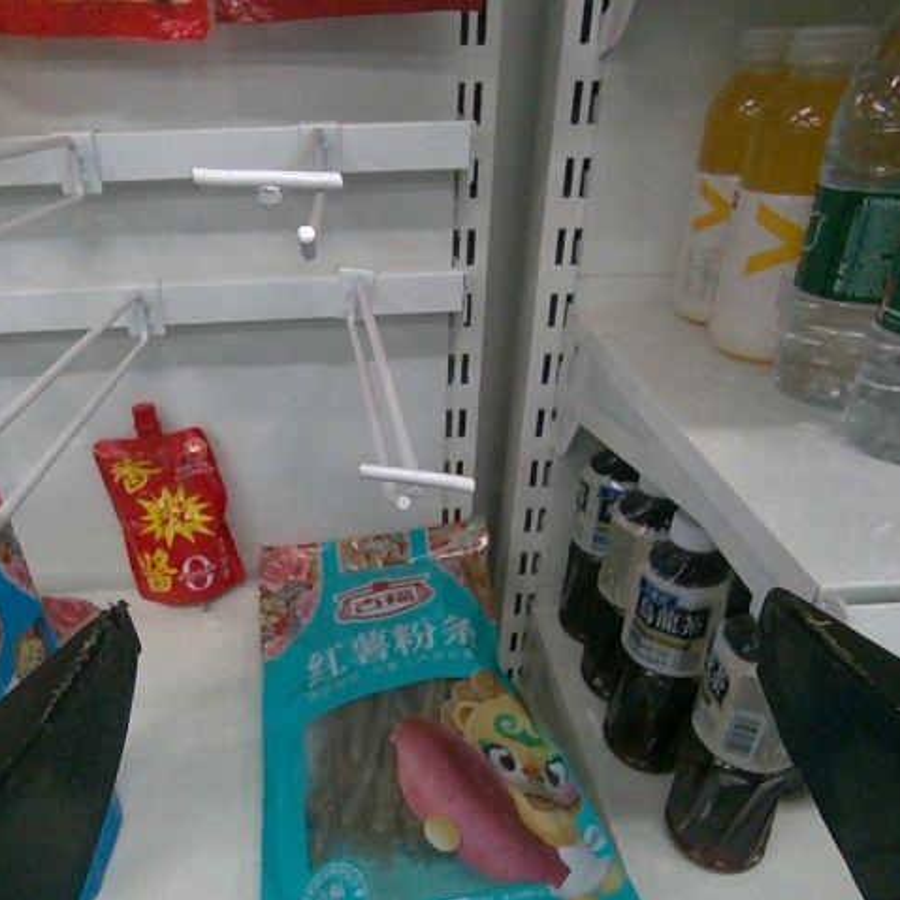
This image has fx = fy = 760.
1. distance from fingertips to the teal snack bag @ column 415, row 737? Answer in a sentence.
From the end effector fingertips to the teal snack bag @ column 415, row 737 it is 39.1 centimeters.
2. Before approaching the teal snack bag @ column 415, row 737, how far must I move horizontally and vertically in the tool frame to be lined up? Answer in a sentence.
To line the gripper up with the teal snack bag @ column 415, row 737 in its own frame, it should move 1.7 centimeters right and 30.5 centimeters down.
